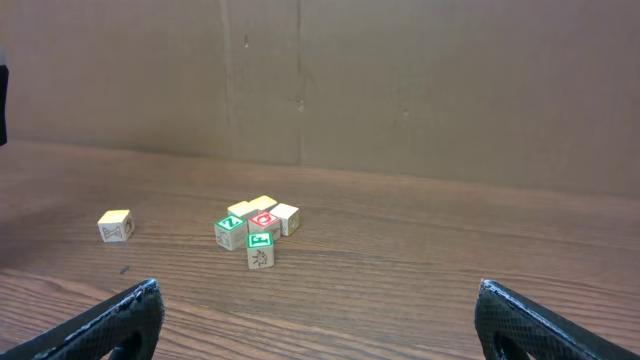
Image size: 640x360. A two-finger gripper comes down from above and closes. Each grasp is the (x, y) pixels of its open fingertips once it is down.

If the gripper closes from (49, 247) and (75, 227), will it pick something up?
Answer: No

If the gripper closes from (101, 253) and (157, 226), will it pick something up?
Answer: No

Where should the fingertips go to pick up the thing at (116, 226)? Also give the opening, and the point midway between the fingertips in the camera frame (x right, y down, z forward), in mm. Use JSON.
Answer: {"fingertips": [[97, 233], [140, 229]], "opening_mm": 54, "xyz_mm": [-266, 71, 433]}

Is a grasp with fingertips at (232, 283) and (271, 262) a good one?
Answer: No

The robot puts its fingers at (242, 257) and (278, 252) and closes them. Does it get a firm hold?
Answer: Yes

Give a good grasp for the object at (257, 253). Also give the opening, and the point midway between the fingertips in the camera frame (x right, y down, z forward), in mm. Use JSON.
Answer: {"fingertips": [[239, 258], [281, 252]], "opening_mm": 51, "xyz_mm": [-68, 93, 392]}

